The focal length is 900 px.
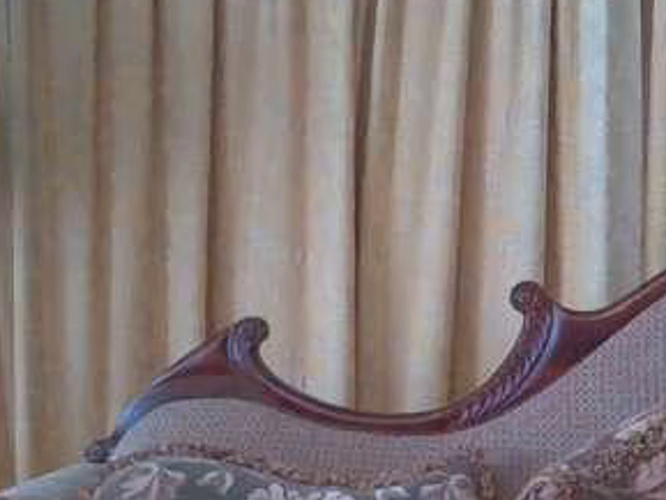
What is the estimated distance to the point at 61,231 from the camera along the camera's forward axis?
8.456ft

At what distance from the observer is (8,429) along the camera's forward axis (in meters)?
2.61

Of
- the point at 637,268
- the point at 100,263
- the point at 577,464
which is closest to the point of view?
the point at 577,464

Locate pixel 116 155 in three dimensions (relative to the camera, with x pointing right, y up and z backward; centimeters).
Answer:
(-56.0, 24.2, -253.5)

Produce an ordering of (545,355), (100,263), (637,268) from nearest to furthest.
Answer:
(545,355) < (637,268) < (100,263)

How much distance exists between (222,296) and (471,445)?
1043 millimetres

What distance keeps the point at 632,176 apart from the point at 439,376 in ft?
2.27

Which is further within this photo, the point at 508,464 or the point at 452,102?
the point at 452,102

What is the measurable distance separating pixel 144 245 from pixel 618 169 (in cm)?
125.5

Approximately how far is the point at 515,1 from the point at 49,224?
136.4 centimetres

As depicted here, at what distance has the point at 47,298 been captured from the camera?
2577mm

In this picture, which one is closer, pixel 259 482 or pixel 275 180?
pixel 259 482

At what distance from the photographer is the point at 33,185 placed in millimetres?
2600

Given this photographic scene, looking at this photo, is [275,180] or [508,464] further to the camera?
[275,180]

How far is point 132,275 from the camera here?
2518 mm

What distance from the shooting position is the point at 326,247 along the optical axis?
235.1 centimetres

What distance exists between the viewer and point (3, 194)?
2.62m

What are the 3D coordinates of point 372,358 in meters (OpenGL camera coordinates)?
(0.105, -0.283, -2.351)

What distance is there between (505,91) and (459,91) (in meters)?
0.12

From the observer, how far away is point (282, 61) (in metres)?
2.43

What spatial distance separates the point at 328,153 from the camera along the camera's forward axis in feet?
7.72

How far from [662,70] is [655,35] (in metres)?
0.09

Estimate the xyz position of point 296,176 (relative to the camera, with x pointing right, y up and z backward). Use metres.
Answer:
(-0.088, 0.187, -2.414)
